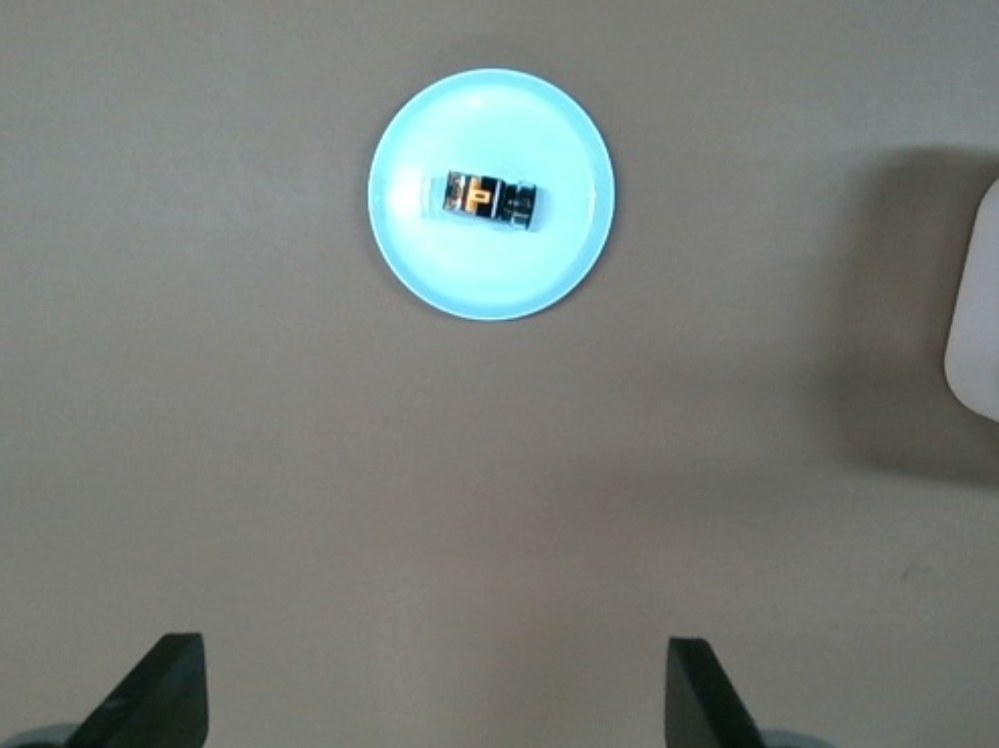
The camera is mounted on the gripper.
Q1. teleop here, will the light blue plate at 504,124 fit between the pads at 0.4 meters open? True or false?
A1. True.

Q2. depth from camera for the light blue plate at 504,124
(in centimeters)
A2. ~59.3 centimeters.

